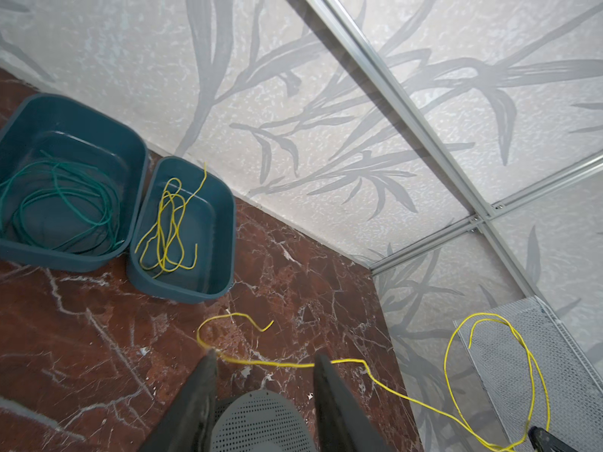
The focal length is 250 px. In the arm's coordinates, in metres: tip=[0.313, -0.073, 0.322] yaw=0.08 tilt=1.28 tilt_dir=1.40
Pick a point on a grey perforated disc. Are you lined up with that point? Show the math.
Grey perforated disc: pixel (262, 424)
Going straight down, the gripper lands at: (79, 436)
Error right in the image ~ 0.200 m
Error up in the image ~ 0.013 m
Image right, in the arm's axes = (cos(yaw), sin(yaw)) = (cos(0.08), sin(0.08)) = (0.997, 0.080)
Image up, in the arm's axes = (-sin(yaw), cos(yaw)) = (-0.080, 0.997)
Move = error right * image right + error up * image up = 0.200 * (0.997, 0.080) + 0.013 * (-0.080, 0.997) = (0.198, 0.029) m
New position = tip + move = (0.313, -0.073) + (0.198, 0.029) = (0.511, -0.044) m
Distance to move = sqrt(0.198**2 + 0.029**2) = 0.200 m
Lined up (within 0.02 m)? 0.200 >= 0.02, so no
